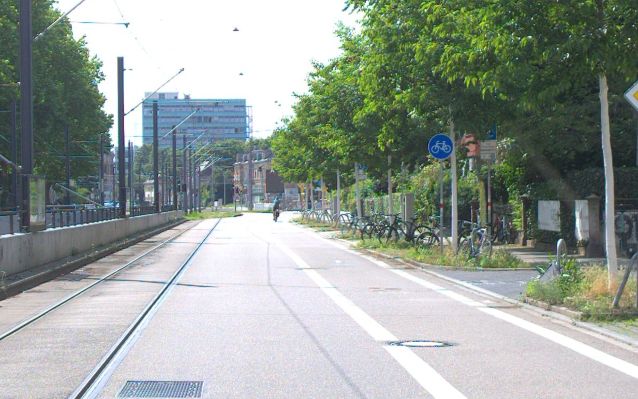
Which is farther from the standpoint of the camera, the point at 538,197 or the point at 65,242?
the point at 538,197

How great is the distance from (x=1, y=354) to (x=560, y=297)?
10.5m

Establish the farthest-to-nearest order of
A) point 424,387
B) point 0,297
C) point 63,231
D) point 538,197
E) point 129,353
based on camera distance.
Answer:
point 538,197 → point 63,231 → point 0,297 → point 129,353 → point 424,387

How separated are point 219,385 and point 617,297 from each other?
10.8 metres

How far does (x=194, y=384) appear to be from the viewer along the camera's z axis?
14831 mm

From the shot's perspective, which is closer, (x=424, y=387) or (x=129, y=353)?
(x=424, y=387)

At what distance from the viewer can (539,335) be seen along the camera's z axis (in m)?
20.3

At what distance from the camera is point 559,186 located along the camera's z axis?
165ft

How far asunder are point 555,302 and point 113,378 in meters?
11.4

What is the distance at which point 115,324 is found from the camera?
2150 centimetres

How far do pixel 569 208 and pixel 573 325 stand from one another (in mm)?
25832

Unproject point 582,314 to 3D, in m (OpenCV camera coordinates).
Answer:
(3.47, 1.51, 23.46)

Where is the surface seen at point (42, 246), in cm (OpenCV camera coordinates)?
(-558, 94, 3555)

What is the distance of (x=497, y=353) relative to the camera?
59.1 feet

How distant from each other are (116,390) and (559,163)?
39.5 metres

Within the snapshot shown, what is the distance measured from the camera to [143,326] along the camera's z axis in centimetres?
2141

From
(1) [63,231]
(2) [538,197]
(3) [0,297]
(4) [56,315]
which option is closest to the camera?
(4) [56,315]

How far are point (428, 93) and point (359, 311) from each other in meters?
17.0

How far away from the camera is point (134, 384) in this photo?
14.7 metres

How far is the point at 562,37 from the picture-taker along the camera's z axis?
24430 mm

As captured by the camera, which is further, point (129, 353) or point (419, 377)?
point (129, 353)

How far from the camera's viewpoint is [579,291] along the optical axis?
83.2ft

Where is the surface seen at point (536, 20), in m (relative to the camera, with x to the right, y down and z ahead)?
(3.10, -2.52, 25.45)
